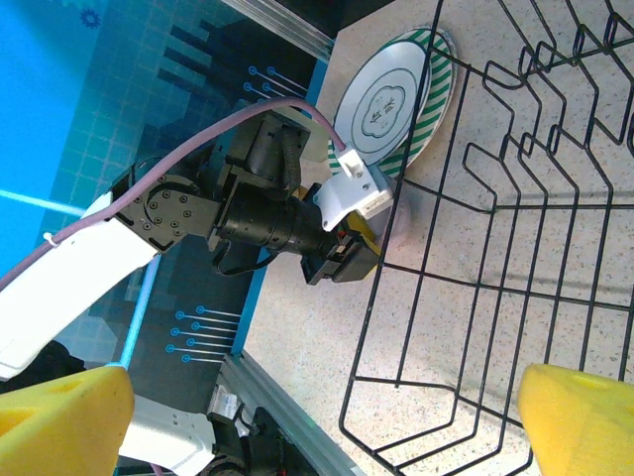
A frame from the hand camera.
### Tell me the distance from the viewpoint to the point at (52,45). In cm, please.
Roughly 64.1 cm.

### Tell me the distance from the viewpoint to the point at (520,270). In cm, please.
Roughly 37.4 cm.

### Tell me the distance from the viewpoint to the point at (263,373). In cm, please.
Roughly 72.6 cm.

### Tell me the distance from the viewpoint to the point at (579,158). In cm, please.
Roughly 35.4 cm.

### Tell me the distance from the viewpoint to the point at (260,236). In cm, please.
Roughly 36.3 cm.

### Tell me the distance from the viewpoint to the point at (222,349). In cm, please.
Roughly 87.7 cm.

